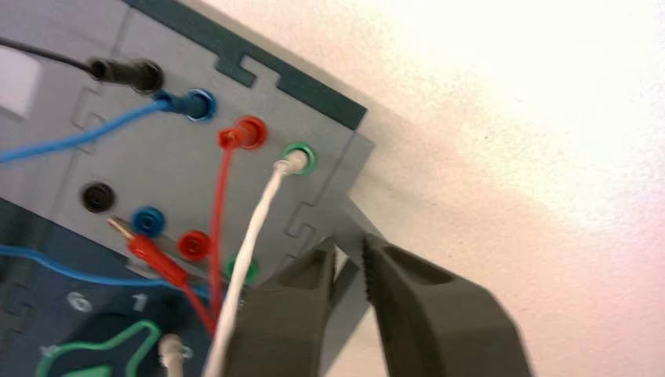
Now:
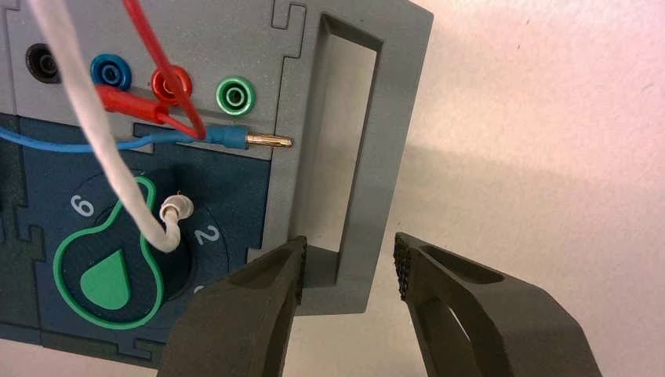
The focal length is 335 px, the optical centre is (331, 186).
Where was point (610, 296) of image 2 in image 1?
out of view
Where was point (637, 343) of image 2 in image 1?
out of view
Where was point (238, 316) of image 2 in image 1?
on the gripper
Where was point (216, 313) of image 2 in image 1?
on the gripper
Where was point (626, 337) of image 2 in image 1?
out of view
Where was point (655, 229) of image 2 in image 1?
out of view
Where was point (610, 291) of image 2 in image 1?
out of view
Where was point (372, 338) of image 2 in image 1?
out of view
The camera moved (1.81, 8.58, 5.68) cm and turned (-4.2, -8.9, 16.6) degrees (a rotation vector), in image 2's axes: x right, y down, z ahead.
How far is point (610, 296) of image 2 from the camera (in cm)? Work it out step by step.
Same point in image 1: out of view, so can't triangulate
Estimated depth ≈ 21.8 cm
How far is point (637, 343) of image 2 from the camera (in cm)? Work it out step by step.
Same point in image 1: out of view, so can't triangulate
Estimated depth ≈ 22.8 cm
